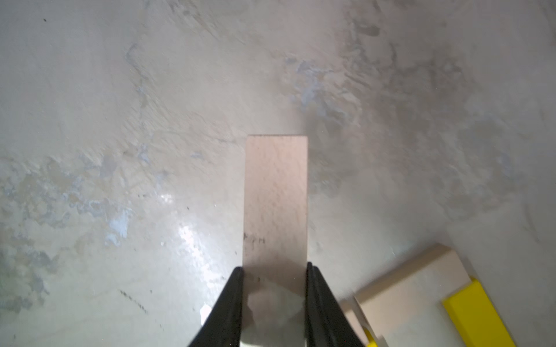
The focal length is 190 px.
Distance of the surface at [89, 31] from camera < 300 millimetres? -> Yes
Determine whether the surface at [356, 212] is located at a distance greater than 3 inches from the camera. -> Yes
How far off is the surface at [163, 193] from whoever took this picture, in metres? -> The camera is separated from the surface at [163, 193] by 0.178 metres.
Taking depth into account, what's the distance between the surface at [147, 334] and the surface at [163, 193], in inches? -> Straight-line distance, the surface at [147, 334] to the surface at [163, 193]: 4.6 inches.
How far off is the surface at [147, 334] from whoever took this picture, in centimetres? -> The distance from the camera to the surface at [147, 334] is 17.3 centimetres.
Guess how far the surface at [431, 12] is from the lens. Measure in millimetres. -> The z-distance from the camera to the surface at [431, 12] is 185 millimetres.
